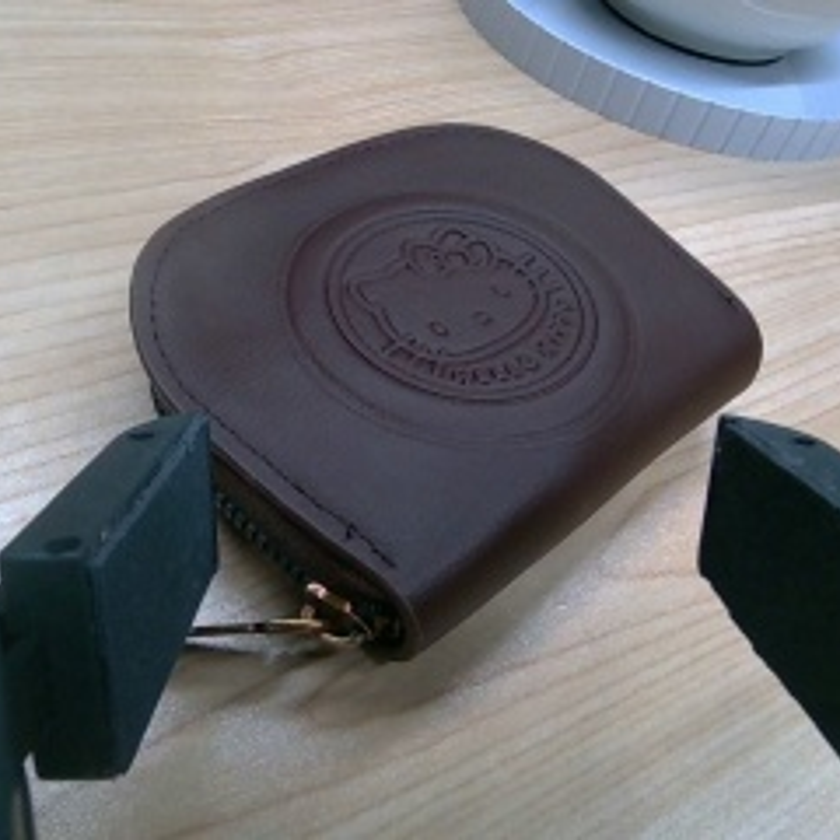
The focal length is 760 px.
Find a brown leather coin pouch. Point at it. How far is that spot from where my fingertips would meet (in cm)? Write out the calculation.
Where the fingertips would meet: pixel (453, 471), depth ≈ 11.4 cm
Brown leather coin pouch: pixel (442, 337), depth ≈ 13.2 cm
Forward = object depth − fingertip depth = 13.2 − 11.4 = 1.8 cm
Right of the fingertips ≈ 0.0 cm
Down from the fingertips ≈ -2.2 cm
Total distance = √(forward² + right² + down²) = √(1.8² + 0.0² + (-2.2)²) = 2.8 cm
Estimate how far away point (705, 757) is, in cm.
12.3
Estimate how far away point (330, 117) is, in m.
0.214
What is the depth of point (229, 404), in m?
0.116
